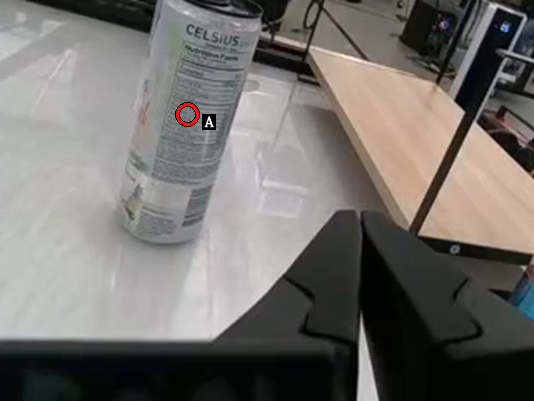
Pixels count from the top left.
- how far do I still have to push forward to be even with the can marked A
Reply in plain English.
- 19.3 cm along the approach axis.
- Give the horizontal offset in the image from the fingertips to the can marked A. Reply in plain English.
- Probably 8.0 cm left.
